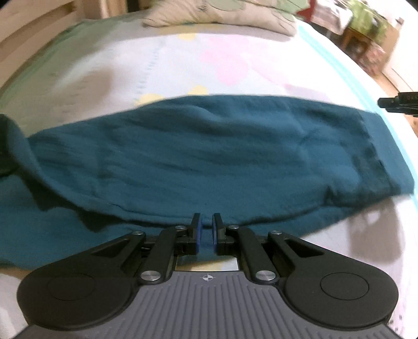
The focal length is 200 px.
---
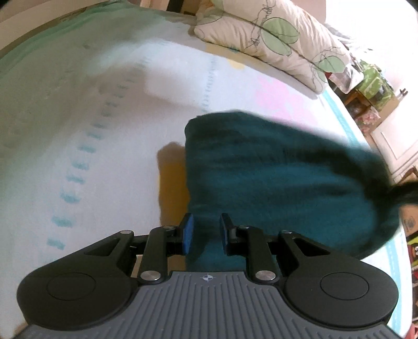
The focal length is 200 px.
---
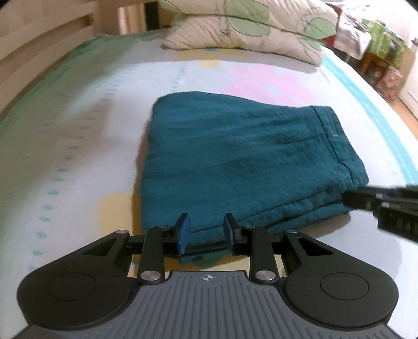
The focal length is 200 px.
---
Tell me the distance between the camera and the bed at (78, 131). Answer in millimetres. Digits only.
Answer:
304
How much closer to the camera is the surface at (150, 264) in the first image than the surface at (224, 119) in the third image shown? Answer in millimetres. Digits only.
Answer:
183
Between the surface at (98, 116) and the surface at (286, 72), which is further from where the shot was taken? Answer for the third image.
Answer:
surface at (286, 72)
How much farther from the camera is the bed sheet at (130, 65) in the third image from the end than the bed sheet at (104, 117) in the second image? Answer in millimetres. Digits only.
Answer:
122
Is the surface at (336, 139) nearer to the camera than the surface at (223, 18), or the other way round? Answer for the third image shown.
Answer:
surface at (336, 139)
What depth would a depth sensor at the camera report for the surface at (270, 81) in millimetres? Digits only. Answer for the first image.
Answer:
351
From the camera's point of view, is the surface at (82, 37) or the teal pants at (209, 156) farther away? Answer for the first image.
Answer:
surface at (82, 37)
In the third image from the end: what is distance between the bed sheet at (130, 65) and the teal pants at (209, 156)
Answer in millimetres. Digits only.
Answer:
306
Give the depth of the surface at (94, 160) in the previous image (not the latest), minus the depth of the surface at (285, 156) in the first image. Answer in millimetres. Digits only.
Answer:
-44
